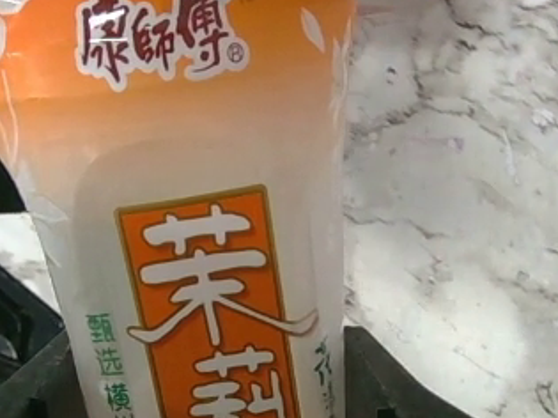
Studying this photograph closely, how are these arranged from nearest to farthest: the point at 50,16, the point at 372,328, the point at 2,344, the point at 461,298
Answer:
the point at 50,16, the point at 461,298, the point at 372,328, the point at 2,344

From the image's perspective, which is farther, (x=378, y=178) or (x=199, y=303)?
(x=378, y=178)

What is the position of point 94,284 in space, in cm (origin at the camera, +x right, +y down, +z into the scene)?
(-2.5, 1.0, 10.1)

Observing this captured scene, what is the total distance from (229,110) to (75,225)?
0.99 inches

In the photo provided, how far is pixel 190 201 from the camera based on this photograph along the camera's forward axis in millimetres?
97

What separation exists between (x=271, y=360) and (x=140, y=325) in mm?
19

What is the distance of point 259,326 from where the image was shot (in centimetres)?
10.5

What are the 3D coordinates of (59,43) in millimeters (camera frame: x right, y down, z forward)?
(-26, -19, 90)

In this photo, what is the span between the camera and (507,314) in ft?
0.944

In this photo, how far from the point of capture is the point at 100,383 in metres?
0.107

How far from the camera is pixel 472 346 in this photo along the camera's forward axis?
11.73 inches

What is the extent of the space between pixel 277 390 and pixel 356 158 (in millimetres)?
215

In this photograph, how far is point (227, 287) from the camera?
10.2 centimetres

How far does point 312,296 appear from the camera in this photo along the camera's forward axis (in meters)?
0.106

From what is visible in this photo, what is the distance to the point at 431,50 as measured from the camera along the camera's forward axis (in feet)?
0.952

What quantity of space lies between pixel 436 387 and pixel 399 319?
0.101 ft

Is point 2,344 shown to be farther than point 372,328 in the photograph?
Yes
